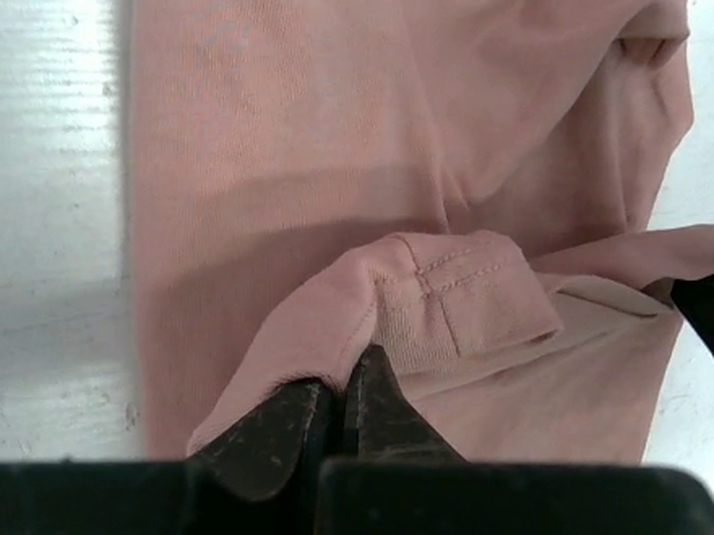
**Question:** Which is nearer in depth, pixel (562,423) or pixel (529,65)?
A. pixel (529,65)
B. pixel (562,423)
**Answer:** A. pixel (529,65)

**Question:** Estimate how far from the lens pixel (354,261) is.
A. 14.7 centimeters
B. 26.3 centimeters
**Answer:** A. 14.7 centimeters

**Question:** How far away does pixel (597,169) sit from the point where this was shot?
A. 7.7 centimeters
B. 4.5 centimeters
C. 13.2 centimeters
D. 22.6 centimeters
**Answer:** D. 22.6 centimeters

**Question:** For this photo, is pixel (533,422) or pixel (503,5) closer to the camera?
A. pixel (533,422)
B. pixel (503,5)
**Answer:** B. pixel (503,5)

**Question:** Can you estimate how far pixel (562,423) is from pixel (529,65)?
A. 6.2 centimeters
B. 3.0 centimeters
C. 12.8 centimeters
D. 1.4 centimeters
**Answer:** C. 12.8 centimeters

